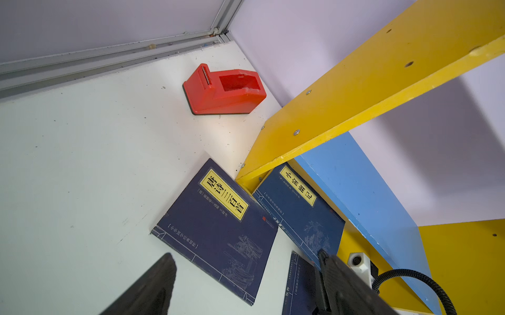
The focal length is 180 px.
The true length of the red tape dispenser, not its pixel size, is 6.3 in.
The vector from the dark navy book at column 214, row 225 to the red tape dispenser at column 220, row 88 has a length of 8.8 in.
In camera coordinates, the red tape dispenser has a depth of 12.5 in.
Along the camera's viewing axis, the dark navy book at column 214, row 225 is 11.1 in out.
